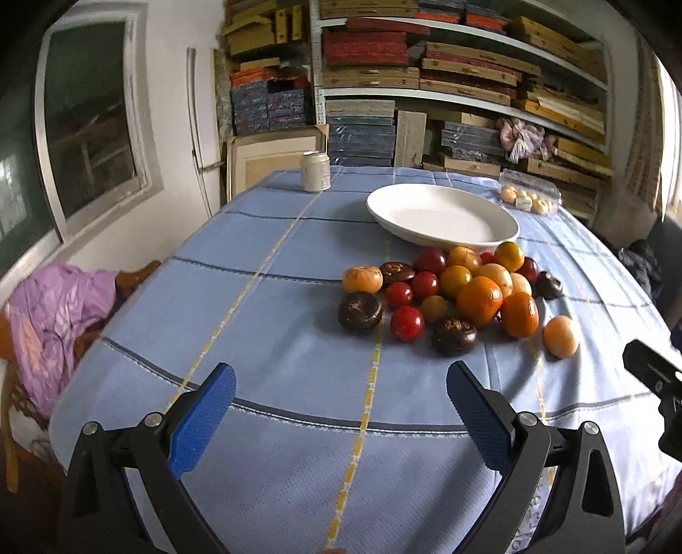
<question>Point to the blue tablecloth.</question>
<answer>x=264, y=340</answer>
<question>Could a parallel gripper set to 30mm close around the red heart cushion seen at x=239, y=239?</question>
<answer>can't see any red heart cushion</answer>
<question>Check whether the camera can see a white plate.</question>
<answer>yep</answer>
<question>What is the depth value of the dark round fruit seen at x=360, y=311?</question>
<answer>around 231mm</answer>
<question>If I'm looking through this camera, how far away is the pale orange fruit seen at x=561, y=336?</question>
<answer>around 186mm</answer>
